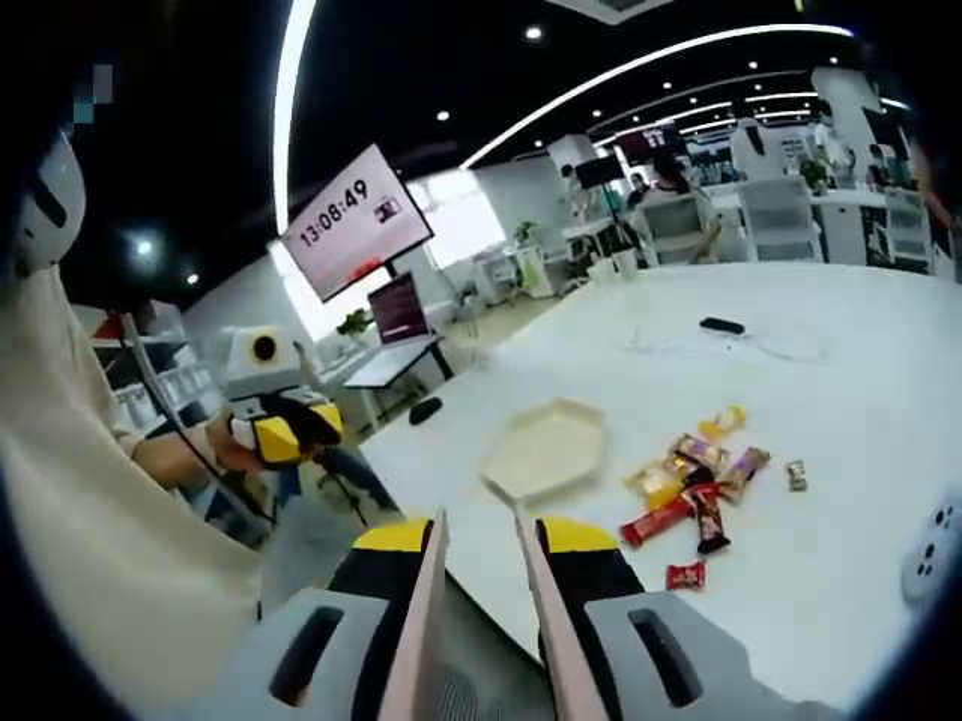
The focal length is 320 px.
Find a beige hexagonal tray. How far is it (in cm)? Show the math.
Pixel: (549, 449)
Opposite edges: (482, 474), (603, 426)
Size in the image = sqrt((603 - 482)^2 + (474 - 426)^2) = 130 px
Physical size: about 20.9 cm
Distance from the camera = focal length * physical size / size in the image = 320 * 20.9 / 130 = 51.4 cm
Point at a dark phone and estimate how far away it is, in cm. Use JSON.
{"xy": [713, 323], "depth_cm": 55.7}
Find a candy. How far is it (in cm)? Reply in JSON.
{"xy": [680, 577], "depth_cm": 21.9}
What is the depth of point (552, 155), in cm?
531.9
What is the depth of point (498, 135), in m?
3.88
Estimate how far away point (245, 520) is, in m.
1.69
